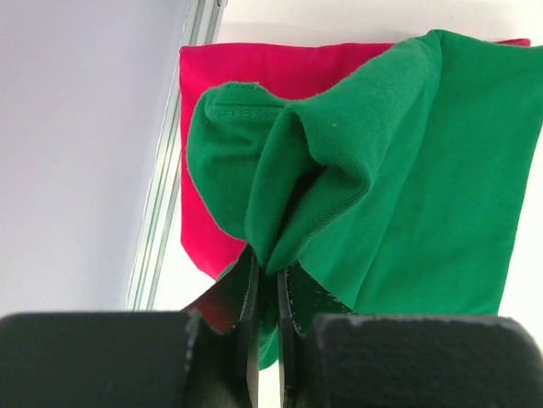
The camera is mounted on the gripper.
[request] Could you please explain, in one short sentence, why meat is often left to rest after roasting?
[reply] Resting helps the meat keep its juices when it is sliced.
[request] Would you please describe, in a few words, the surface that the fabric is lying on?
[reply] A plain white surface
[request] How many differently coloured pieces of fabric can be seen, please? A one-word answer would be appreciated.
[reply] Two
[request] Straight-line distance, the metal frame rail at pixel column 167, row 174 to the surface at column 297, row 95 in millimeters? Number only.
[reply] 207
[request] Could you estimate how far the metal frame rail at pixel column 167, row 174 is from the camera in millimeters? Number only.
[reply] 393
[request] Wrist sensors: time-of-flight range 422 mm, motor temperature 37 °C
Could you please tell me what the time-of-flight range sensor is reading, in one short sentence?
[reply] The time-of-flight range sensor reads 422 mm.
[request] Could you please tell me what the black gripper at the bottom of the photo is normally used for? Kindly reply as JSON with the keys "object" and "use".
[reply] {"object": "gripper", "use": "grasping and holding objects"}
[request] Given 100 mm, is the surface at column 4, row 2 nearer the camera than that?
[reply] No.
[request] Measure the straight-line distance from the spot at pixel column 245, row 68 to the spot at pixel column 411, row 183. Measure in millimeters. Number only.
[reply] 134
